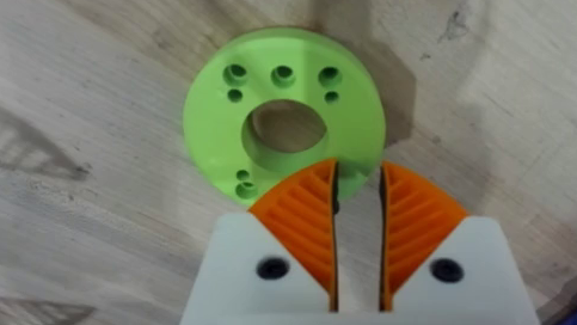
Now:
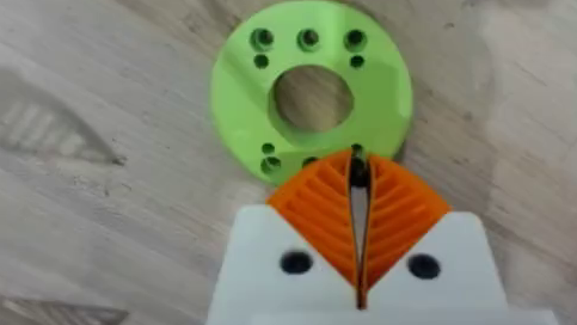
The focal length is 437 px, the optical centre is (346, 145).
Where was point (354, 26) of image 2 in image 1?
[329, 64]
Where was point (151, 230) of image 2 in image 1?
[118, 232]
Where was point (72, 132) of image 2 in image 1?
[31, 140]
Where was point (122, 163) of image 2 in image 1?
[87, 170]
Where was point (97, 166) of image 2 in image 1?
[60, 173]
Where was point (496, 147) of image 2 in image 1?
[459, 168]
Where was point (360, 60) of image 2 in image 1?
[334, 95]
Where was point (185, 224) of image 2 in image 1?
[154, 228]
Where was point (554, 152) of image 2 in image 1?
[512, 173]
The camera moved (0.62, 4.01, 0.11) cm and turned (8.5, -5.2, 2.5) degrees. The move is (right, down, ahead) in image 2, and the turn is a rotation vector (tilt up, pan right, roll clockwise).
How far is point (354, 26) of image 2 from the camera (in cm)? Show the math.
Same point in image 1: (329, 64)
Lens distortion: small
Corrected for the turn = (329, 64) rotated by (-8.5, 5.2, -2.5) degrees = (367, 130)
Parallax in y = 130 - 26 = 104 px
Pixels from centre = 130 - 145 = -15 px
Depth = (focal length · move down - pixels from centre · move ahead) / parallax = (437 · 4.01 - (-15) · 0.11) / 104 = (1752.37 - (-1.65)) / 104 = 1754.02 / 104 = 16.9 cm
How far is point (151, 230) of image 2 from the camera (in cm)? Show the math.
Same point in image 1: (118, 232)
Lens distortion: small
Corrected for the turn = (118, 232) rotated by (-8.5, 5.2, -2.5) degrees = (163, 306)
Parallax in y = 306 - 230 = 76 px
Pixels from centre = 306 - 145 = 161 px
Depth = (focal length · move down - pixels from centre · move ahead) / parallax = (437 · 4.01 - 161 · 0.11) / 76 = (1752.37 - 17.71) / 76 = 1734.66 / 76 = 22.8 cm
